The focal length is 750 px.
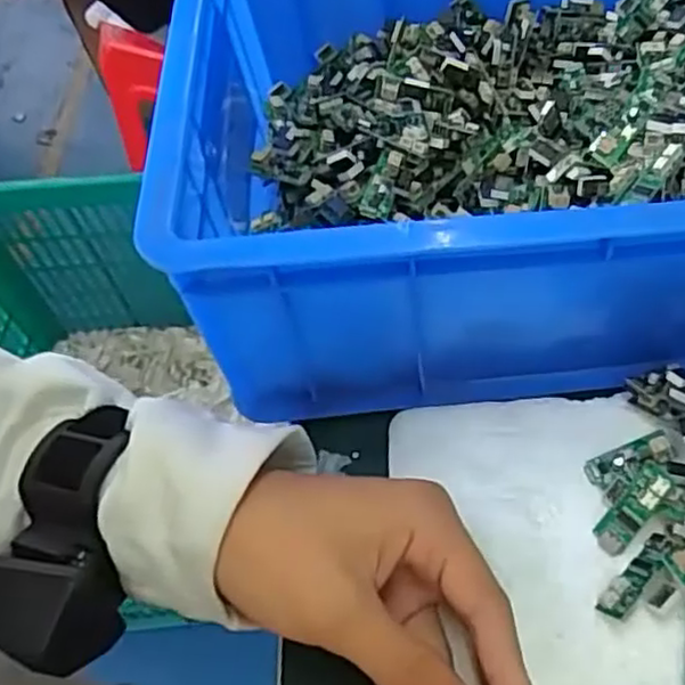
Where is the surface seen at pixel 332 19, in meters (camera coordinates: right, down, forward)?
(-0.004, -0.194, 0.447)

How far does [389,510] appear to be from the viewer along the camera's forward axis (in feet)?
0.90

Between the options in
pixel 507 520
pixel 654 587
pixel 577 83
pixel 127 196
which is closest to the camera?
pixel 654 587

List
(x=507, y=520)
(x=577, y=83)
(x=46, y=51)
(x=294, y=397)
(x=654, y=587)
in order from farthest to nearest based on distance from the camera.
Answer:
(x=46, y=51) > (x=577, y=83) > (x=294, y=397) > (x=507, y=520) > (x=654, y=587)

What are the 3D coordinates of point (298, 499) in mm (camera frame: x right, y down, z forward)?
(-14, 56, 276)

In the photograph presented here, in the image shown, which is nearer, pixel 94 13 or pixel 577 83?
pixel 577 83

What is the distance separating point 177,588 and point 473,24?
0.34 meters

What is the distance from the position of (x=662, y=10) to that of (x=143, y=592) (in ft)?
1.29

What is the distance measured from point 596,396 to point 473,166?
13.3 cm

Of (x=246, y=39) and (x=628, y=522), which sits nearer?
(x=628, y=522)

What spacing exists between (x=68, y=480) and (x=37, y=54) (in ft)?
5.85

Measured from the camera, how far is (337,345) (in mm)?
329

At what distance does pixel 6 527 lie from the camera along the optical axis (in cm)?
31.5

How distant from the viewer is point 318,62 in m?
0.47

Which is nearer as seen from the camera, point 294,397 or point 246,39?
point 294,397

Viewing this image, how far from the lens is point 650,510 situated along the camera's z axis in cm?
29.0

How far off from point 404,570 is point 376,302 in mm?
102

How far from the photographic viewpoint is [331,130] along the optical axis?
1.358 ft

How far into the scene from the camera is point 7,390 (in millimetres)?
316

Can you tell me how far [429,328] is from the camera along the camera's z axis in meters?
0.32

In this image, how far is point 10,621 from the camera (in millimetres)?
296

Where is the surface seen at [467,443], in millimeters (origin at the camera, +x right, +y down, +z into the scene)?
(58, 46, 334)
